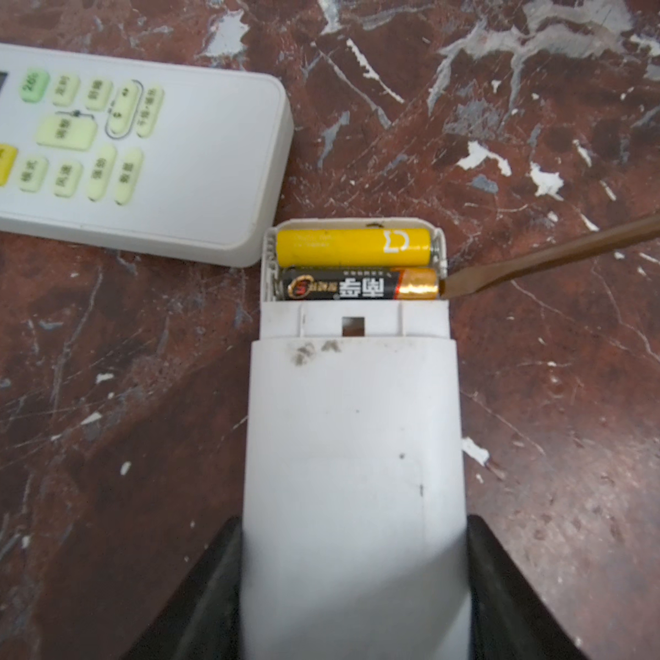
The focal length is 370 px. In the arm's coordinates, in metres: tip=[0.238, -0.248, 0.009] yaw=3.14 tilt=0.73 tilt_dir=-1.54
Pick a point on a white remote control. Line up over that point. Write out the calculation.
White remote control: at (110, 152)
Going straight down, the gripper lands at: (356, 542)
Offset right in the image ≈ -0.070 m
Offset up in the image ≈ 0.098 m
Image right, in the arm's axes = (cos(yaw), sin(yaw)) = (cos(3.14), sin(3.14)) = (-1.000, 0.002)
Image up, in the arm's axes = (-sin(yaw), cos(yaw)) = (-0.002, -1.000)
Move = offset right × image right + offset up × image up = -0.070 × (-1.000, 0.002) + 0.098 × (-0.002, -1.000) = (0.070, -0.098) m
New position = tip + move = (0.238, -0.248) + (0.070, -0.098) = (0.308, -0.346) m
Length of the move = √(0.070² + (-0.098)²) = 0.120 m
Lined up already (within 0.02 m)? 0.120 ≥ 0.02, so no
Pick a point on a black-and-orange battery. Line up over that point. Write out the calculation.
Black-and-orange battery: at (304, 282)
Going straight down, the gripper lands at: (356, 542)
Offset right in the image ≈ -0.013 m
Offset up in the image ≈ 0.061 m
Image right, in the arm's axes = (cos(yaw), sin(yaw)) = (cos(3.14), sin(3.14)) = (-1.000, 0.002)
Image up, in the arm's axes = (-sin(yaw), cos(yaw)) = (-0.002, -1.000)
Move = offset right × image right + offset up × image up = -0.013 × (-1.000, 0.002) + 0.061 × (-0.002, -1.000) = (0.013, -0.061) m
New position = tip + move = (0.238, -0.248) + (0.013, -0.061) = (0.251, -0.309) m
Length of the move = √(0.013² + (-0.061)²) = 0.062 m
Lined up already (within 0.02 m)? 0.062 ≥ 0.02, so no
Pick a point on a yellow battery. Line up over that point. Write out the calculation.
Yellow battery: at (319, 248)
Going straight down, the gripper lands at: (356, 542)
Offset right in the image ≈ -0.009 m
Offset up in the image ≈ 0.070 m
Image right, in the arm's axes = (cos(yaw), sin(yaw)) = (cos(3.14), sin(3.14)) = (-1.000, 0.002)
Image up, in the arm's axes = (-sin(yaw), cos(yaw)) = (-0.002, -1.000)
Move = offset right × image right + offset up × image up = -0.009 × (-1.000, 0.002) + 0.070 × (-0.002, -1.000) = (0.009, -0.070) m
New position = tip + move = (0.238, -0.248) + (0.009, -0.070) = (0.247, -0.318) m
Length of the move = √(0.009² + (-0.070)²) = 0.071 m
Lined up already (within 0.02 m)? 0.071 ≥ 0.02, so no
